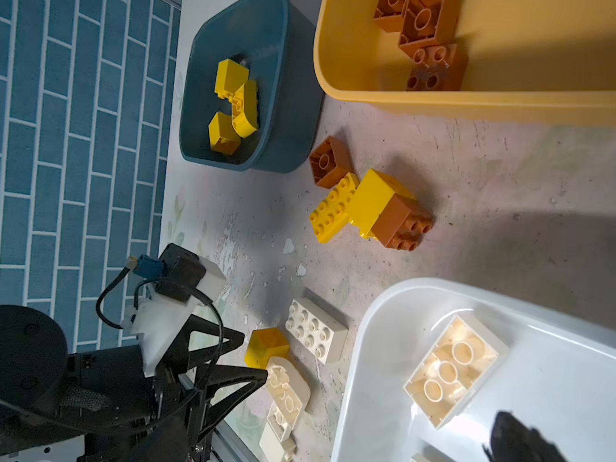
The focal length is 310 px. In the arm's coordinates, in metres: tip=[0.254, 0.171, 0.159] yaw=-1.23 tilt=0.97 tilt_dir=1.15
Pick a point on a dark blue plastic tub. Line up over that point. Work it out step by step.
Dark blue plastic tub: at (259, 32)
Spot straight below the gripper: (482, 368)
Error right in the picture ≈ -0.232 m
Error up in the picture ≈ 0.338 m
Picture right, in the arm's axes = (cos(yaw), sin(yaw)) = (cos(-1.23), sin(-1.23)) = (0.334, -0.942)
Picture up, in the arm's axes = (-sin(yaw), cos(yaw)) = (0.942, 0.334)
Move = error right × picture right + error up × picture up = -0.232 × (0.334, -0.942) + 0.338 × (0.942, 0.334) = (0.241, 0.331) m
Target = tip + move = (0.254, 0.171) + (0.241, 0.331) = (0.495, 0.502) m
Distance to move = √(0.241² + 0.331²) = 0.409 m
Lined up to begin with (within 0.02 m)? 0.409 ≥ 0.02, so no
